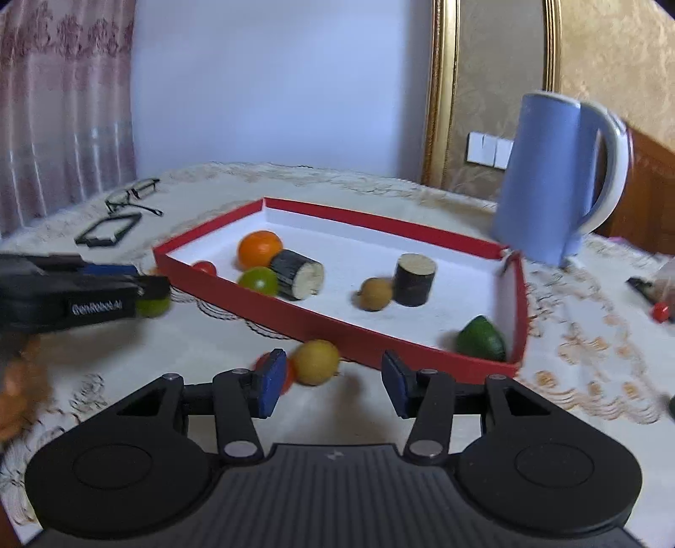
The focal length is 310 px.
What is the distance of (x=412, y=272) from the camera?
24.7 cm

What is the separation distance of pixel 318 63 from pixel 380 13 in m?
0.275

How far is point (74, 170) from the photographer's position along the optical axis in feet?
2.960

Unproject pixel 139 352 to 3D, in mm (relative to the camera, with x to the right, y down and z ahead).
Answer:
(-142, 52, 196)

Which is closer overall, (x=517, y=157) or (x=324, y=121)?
(x=517, y=157)

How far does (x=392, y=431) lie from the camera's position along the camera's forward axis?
0.159 m

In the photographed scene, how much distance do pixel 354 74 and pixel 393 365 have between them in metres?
1.020

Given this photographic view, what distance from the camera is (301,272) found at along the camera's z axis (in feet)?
0.812

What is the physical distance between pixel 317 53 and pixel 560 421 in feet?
3.659

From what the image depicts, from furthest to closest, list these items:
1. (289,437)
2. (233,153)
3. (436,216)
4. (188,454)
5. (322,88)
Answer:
(233,153) > (322,88) > (436,216) > (289,437) > (188,454)

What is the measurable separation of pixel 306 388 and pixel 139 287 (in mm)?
117

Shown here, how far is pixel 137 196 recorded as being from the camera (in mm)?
527

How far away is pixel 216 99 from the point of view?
0.976m

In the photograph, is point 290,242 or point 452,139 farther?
point 452,139

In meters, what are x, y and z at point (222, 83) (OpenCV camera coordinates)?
(-0.405, -0.726, 0.943)

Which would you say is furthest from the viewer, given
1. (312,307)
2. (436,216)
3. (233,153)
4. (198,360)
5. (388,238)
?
(233,153)

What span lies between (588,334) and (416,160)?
0.854 metres

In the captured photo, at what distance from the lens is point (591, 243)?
1.510 feet

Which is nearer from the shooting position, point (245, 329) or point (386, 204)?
point (245, 329)

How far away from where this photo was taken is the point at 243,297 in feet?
0.730

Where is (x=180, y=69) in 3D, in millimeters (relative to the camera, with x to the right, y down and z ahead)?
(-599, -835, 932)

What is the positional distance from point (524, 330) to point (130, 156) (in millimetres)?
1536

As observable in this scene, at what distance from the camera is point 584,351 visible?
0.208m
